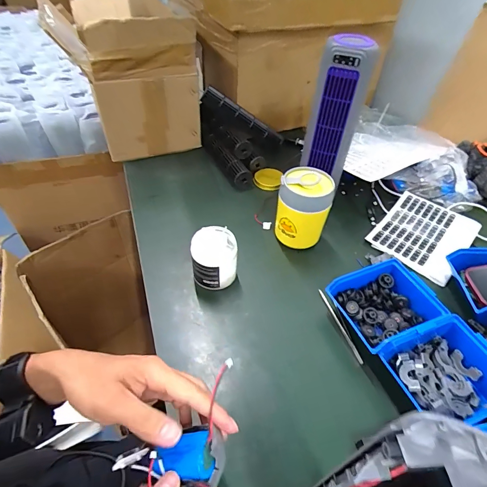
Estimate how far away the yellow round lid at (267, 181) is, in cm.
77.3
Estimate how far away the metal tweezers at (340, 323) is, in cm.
52.4
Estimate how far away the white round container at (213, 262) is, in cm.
55.4
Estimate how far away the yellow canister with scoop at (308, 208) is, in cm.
60.9
